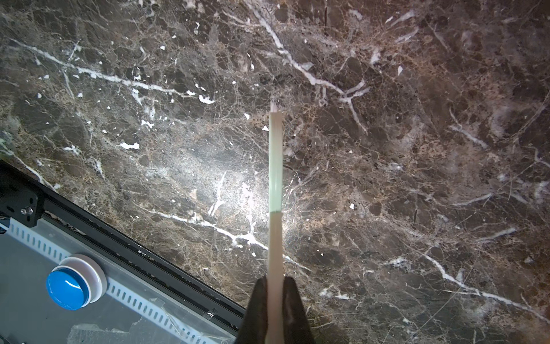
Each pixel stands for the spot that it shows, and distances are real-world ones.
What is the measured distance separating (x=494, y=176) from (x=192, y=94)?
0.378 meters

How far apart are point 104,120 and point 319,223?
337mm

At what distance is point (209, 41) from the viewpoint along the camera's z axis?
235 millimetres

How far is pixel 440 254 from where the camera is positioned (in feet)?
0.834

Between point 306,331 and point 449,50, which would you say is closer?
point 306,331

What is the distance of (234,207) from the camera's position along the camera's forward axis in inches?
11.06

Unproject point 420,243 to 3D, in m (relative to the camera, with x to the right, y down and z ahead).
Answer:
(0.195, 0.080, 0.255)

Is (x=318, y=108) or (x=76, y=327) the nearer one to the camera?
(x=318, y=108)

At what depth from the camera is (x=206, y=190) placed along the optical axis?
281 millimetres

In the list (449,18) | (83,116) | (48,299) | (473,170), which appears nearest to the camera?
(449,18)

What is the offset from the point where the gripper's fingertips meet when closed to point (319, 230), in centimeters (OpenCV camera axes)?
(6.6, 1.7, 17.6)

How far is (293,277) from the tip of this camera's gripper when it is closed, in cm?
22.0

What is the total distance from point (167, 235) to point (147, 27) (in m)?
0.271

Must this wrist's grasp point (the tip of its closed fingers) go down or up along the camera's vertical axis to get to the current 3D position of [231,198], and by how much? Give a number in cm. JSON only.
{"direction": "up", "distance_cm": 2.3}

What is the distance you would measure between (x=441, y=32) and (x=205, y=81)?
267 mm

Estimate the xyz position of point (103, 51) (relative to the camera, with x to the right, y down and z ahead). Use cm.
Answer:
(-22.4, -15.8, 25.6)

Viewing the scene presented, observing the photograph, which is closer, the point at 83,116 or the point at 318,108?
the point at 318,108

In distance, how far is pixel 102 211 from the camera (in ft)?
1.036

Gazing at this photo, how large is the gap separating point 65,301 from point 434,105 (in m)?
0.599

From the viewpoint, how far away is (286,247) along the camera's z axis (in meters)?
0.284

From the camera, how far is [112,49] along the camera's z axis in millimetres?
254

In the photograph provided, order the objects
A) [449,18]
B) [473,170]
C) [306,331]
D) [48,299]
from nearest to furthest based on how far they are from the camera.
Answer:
[306,331] < [449,18] < [473,170] < [48,299]

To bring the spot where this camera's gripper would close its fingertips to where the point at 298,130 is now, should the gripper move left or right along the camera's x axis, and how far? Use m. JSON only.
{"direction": "right", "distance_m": 0.033}

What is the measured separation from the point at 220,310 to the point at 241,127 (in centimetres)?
28.4

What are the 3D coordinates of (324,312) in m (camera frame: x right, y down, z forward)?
(0.081, 0.193, 0.299)

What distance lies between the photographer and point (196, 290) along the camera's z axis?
32.6 centimetres

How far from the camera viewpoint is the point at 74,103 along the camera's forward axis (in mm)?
279
